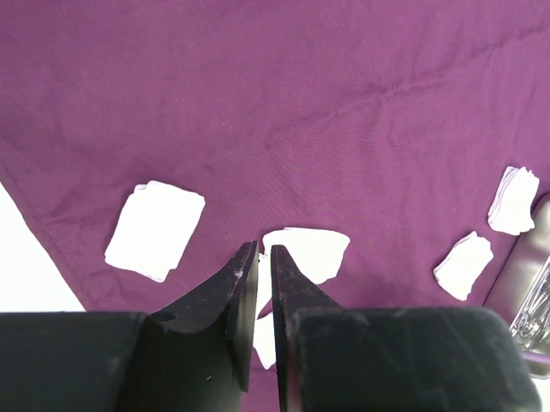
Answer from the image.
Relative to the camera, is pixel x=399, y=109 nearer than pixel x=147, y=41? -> No.
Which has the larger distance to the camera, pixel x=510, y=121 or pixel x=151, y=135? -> My answer is pixel x=510, y=121.
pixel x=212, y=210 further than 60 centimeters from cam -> No.
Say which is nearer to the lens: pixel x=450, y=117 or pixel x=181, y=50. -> Pixel x=181, y=50 is nearer.
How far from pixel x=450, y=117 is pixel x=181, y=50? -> About 26.2 centimeters.
